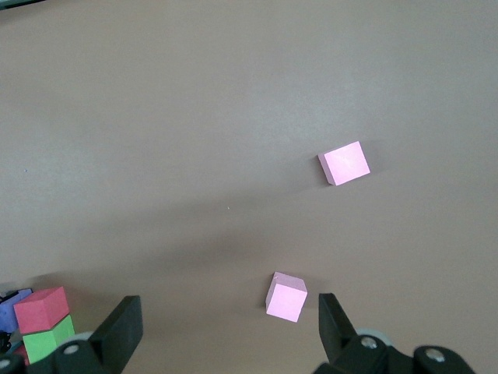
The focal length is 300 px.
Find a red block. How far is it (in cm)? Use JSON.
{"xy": [43, 308], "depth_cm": 57.0}
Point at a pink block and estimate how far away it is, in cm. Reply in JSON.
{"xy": [343, 164], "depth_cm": 51.5}
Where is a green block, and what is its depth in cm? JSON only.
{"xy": [40, 344], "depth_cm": 58.3}
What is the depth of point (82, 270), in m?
0.620
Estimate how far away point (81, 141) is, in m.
0.591
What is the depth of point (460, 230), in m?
0.578
